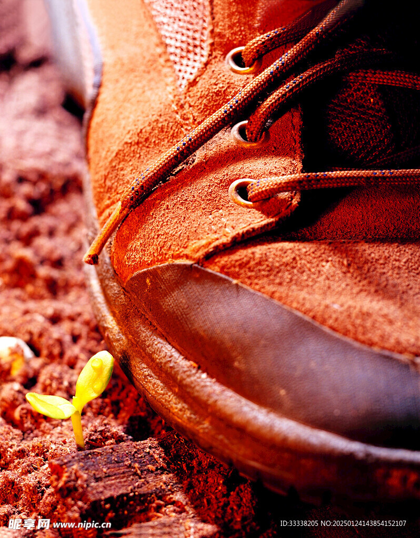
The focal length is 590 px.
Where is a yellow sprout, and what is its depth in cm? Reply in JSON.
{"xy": [83, 395], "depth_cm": 14.1}
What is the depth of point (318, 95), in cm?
14.8
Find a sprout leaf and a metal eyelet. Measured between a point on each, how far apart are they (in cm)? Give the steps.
Sprout leaf: at (93, 379), depth ≈ 14.2 cm
Metal eyelet: at (242, 136), depth ≈ 14.8 cm
Offset across the image ≈ 7.0 cm
Depth offset = 14.8 − 14.2 = 0.6 cm
Straight-line distance = √(offset across the image² + depth offset²) = √(7.0² + 0.6²) = 7.0 cm
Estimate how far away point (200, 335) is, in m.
0.133
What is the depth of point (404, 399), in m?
0.119
